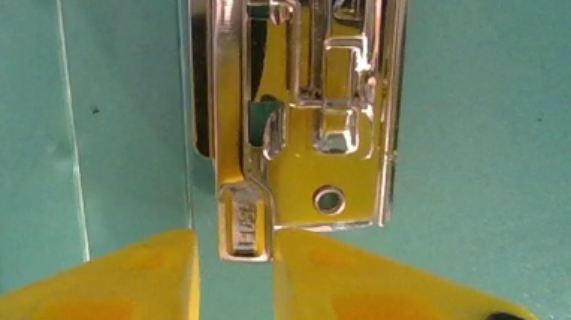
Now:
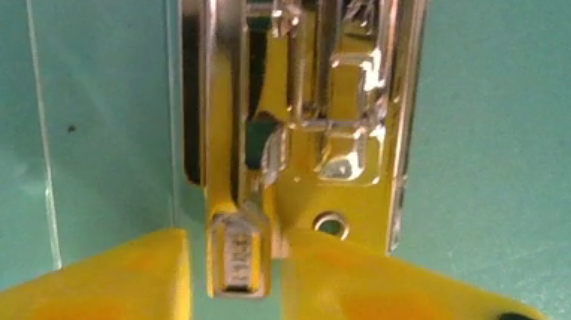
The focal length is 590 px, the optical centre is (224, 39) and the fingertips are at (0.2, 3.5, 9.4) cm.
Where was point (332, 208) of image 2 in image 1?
[330, 181]
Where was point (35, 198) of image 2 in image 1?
[64, 173]
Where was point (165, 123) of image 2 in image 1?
[178, 106]
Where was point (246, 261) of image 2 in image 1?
[252, 227]
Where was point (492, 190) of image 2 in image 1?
[477, 165]
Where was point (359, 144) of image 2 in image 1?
[352, 121]
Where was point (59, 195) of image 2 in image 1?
[85, 171]
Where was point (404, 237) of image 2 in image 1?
[397, 208]
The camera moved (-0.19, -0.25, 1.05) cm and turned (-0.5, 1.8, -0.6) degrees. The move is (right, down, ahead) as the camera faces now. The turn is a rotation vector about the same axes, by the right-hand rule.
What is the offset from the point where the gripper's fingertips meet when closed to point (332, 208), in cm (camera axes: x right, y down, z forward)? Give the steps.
Same point in image 1: (330, 181)
Lens distortion: small
Corrected for the turn = (330, 181) rotated by (0.5, -1.8, 0.6) degrees = (309, 176)
Shift in y = 176 − 208 = -32 px
Pixels from centre = 176 − 39 = 137 px
Depth = (focal length × move down − pixels from centre × move ahead) / shift = (590 × (-0.25) − 137 × 1.05) / (-32) = (-147.5 − 143.85) / (-32) = -291.35 / (-32) = 9.1 cm
Right of the camera = (x − centre x) × depth / focal length = (332 − 224) × 9.1 / 590 = 1.7 cm
Down from the camera = (y − centre y) × depth / focal length = (208 − 39) × 9.1 / 590 = 2.6 cm
Offset = (right, down, depth) − fingertips = (1.7, 2.6, 9.1) − (0.2, 3.5, 9.4) = (1.5, -0.9, -0.3) cm
Between the fingers? yes
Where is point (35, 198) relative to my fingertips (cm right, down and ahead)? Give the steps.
Same point in image 1: (64, 173)
Lens distortion: small
Corrected for the turn = (64, 173) rotated by (0.5, -1.8, 0.6) degrees = (43, 167)
Shift in y = 167 − 198 = -31 px
Pixels from centre = 167 − 39 = 128 px
Depth = (focal length × move down − pixels from centre × move ahead) / shift = (590 × (-0.25) − 128 × 1.05) / (-31) = (-147.5 − 134.4) / (-31) = -281.9 / (-31) = 9.1 cm
Right of the camera = (x − centre x) × depth / focal length = (35 − 224) × 9.1 / 590 = -2.9 cm
Down from the camera = (y − centre y) × depth / focal length = (198 − 39) × 9.1 / 590 = 2.5 cm
Offset = (right, down, depth) − fingertips = (-2.9, 2.5, 9.1) − (0.2, 3.5, 9.4) = (-3.1, -1.0, -0.3) cm
Between the fingers? maybe
